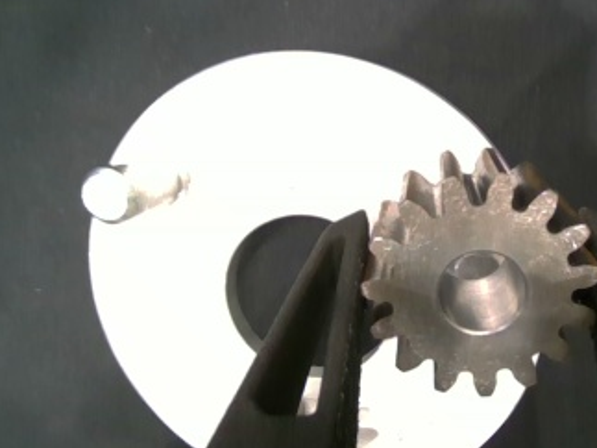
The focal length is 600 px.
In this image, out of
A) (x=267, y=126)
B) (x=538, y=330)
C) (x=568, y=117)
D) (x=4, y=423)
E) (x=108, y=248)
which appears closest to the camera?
(x=538, y=330)

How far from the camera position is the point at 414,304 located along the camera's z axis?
101mm

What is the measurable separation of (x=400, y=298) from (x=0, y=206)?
161 mm

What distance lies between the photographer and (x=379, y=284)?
0.332ft

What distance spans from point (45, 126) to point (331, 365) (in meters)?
0.153

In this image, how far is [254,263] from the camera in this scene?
191 millimetres

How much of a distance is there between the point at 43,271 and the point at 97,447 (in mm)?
66

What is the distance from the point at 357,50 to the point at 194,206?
2.56 inches

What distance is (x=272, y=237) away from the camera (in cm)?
18.7

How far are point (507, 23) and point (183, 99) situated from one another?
3.56 inches

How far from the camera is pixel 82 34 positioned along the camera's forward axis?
192mm

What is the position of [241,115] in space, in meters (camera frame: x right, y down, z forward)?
(-0.015, -0.030, 0.174)

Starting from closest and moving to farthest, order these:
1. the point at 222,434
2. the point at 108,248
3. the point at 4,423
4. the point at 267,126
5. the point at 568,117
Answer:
the point at 222,434 → the point at 568,117 → the point at 267,126 → the point at 108,248 → the point at 4,423

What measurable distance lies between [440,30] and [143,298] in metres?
0.120

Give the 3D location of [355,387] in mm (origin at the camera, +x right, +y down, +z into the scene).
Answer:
(9, 25, 90)

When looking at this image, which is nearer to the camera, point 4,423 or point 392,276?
point 392,276

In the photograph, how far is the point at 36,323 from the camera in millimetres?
223

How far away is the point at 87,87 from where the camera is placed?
0.195 m

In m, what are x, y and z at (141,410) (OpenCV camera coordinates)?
(-0.053, 0.065, 0.218)

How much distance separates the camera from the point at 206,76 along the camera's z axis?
175 mm

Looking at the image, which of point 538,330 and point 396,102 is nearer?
point 538,330

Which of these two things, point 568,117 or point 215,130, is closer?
point 568,117

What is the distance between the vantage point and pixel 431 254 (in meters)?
0.098
